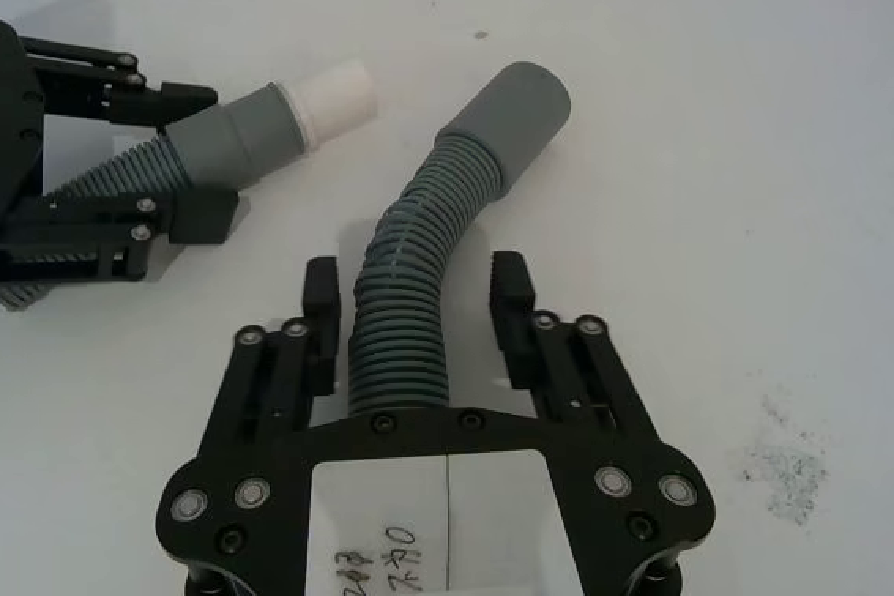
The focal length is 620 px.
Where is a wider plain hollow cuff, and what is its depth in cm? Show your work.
Location: (516, 112)
Edge pixels: (480, 91), (540, 152)
Size in the image = √((540 − 480)² + (152 − 91)²) = 86 px
Actual size ≈ 2.4 cm
Depth = focal length × actual size ÷ size in the image = 620 × 2.4 ÷ 86 = 17.3 cm
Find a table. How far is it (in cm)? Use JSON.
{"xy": [776, 472], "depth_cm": 14.4}
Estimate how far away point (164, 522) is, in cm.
9.9
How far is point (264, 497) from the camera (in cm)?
10.2
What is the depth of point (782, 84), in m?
0.225
